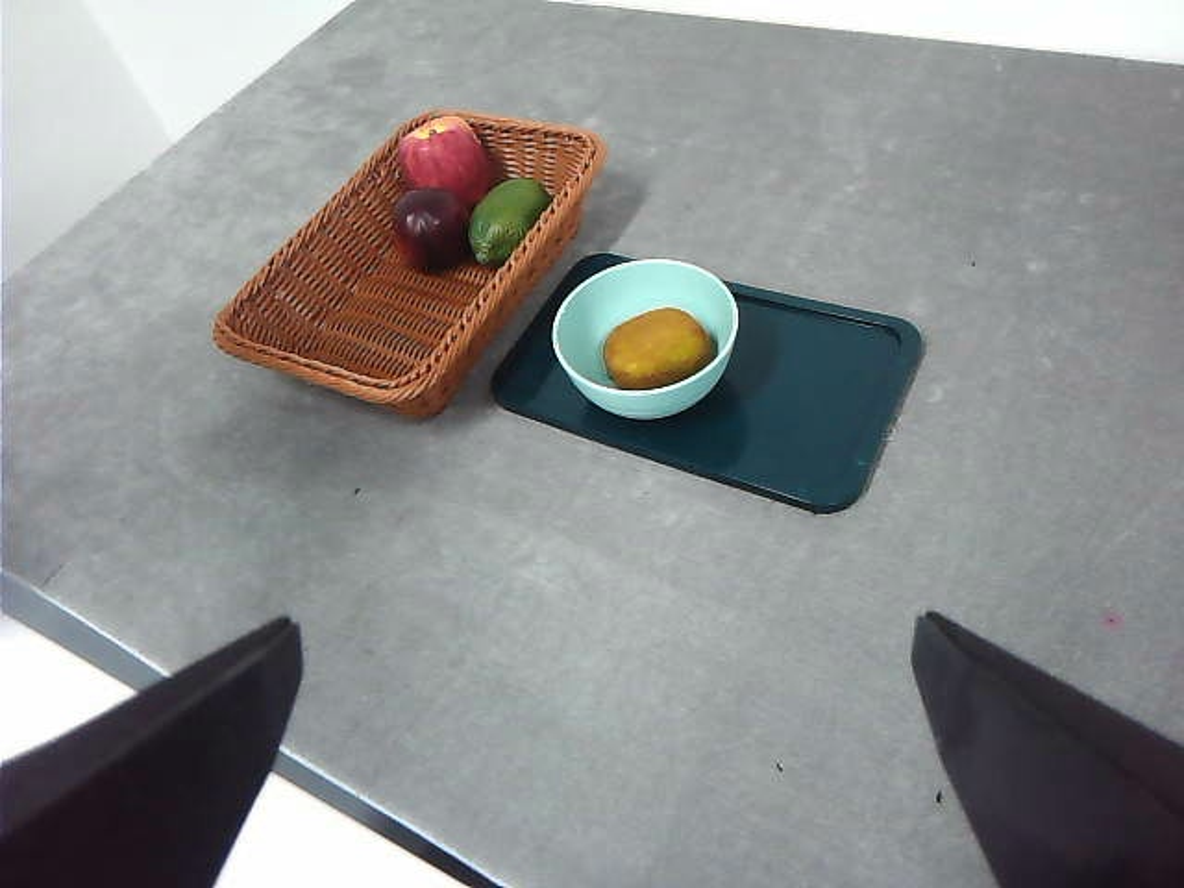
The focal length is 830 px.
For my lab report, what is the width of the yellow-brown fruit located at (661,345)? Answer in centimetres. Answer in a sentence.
From the image, the width of the yellow-brown fruit located at (661,345) is estimated at 6.9 cm.
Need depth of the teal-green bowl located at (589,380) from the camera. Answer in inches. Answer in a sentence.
The z-distance from the camera to the teal-green bowl located at (589,380) is 21.7 in.
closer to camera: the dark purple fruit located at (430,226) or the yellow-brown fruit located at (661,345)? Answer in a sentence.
Looking at the dark purple fruit located at (430,226) and the yellow-brown fruit located at (661,345), the camera sits closer to the yellow-brown fruit.
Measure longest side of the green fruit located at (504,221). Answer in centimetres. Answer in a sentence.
The span of the green fruit located at (504,221) along its longest direction is 7.6 cm.
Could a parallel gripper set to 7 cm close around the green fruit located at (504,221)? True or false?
true
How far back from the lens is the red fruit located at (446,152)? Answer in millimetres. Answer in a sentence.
The camera is separated from the red fruit located at (446,152) by 661 mm.
